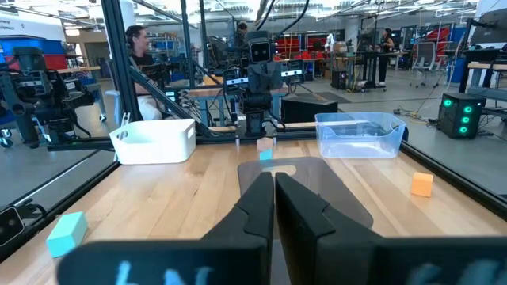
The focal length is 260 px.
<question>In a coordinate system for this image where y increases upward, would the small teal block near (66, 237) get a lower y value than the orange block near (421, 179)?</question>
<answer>yes</answer>
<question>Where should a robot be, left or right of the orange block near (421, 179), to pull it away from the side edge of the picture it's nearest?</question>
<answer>left</answer>
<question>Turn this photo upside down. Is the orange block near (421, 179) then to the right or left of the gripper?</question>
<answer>left</answer>
